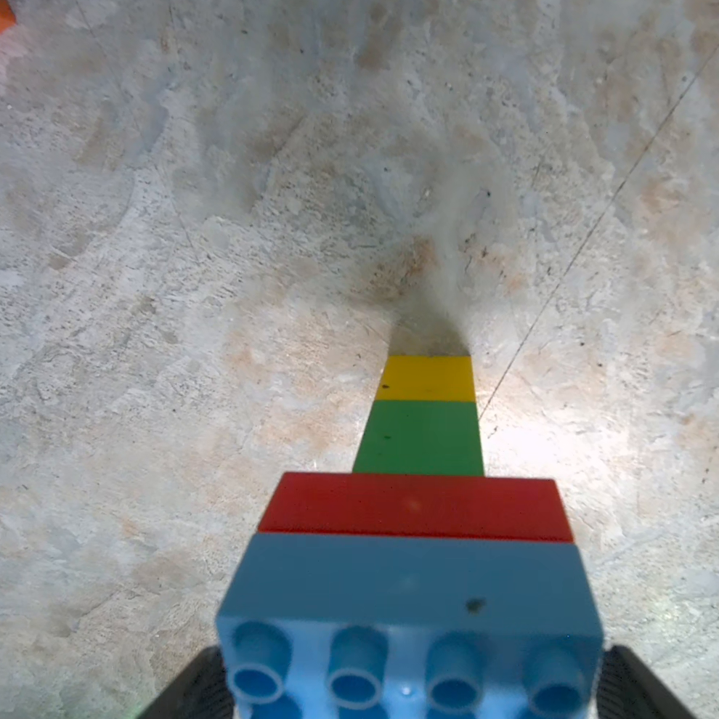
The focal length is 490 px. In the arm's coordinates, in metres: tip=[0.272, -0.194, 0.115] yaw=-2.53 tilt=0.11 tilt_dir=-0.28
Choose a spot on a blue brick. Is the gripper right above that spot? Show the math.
Blue brick: at (473, 616)
Spot straight below the gripper: (413, 665)
Gap right in the image ~ 0.010 m
Gap up in the image ~ 0.020 m
Image right, in the arm's axes = (cos(yaw), sin(yaw)) = (cos(-2.53), sin(-2.53)) = (-0.819, -0.574)
Image up, in the arm's axes = (-sin(yaw), cos(yaw)) = (0.574, -0.819)
Move = gap right * image right + gap up * image up = 0.010 * (-0.819, -0.574) + 0.020 * (0.574, -0.819) = (0.003, -0.022) m
Goal = tip + move = (0.272, -0.194) + (0.003, -0.022) = (0.275, -0.216) m
Length of the move = sqrt(0.003**2 + (-0.022)**2) = 0.022 m
Lined up (within 0.02 m)? 0.022 >= 0.02, so no
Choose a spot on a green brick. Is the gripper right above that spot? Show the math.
Green brick: at (419, 437)
Spot straight below the gripper: (413, 665)
Gap right in the image ~ -0.001 m
Gap up in the image ~ 0.021 m
Image right, in the arm's axes = (cos(yaw), sin(yaw)) = (cos(-2.53), sin(-2.53)) = (-0.819, -0.574)
Image up, in the arm's axes = (-sin(yaw), cos(yaw)) = (0.574, -0.819)
Move = gap right * image right + gap up * image up = -0.001 * (-0.819, -0.574) + 0.021 * (0.574, -0.819) = (0.013, -0.017) m
Goal = tip + move = (0.272, -0.194) + (0.013, -0.017) = (0.285, -0.211) m
Length of the move = sqrt(0.013**2 + (-0.017)**2) = 0.021 m
Lined up (within 0.02 m)? 0.021 >= 0.02, so no
